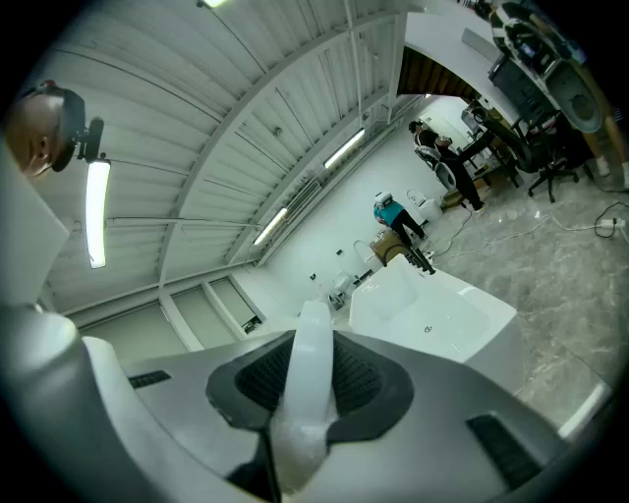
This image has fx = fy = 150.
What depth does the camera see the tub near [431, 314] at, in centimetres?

about 100.7 centimetres

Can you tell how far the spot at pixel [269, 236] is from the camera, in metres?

about 4.218 metres

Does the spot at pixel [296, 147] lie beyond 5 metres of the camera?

no

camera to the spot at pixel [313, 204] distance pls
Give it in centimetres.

about 377.0 centimetres

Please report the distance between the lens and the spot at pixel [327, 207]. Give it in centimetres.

about 410.9 centimetres

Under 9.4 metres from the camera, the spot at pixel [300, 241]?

yes

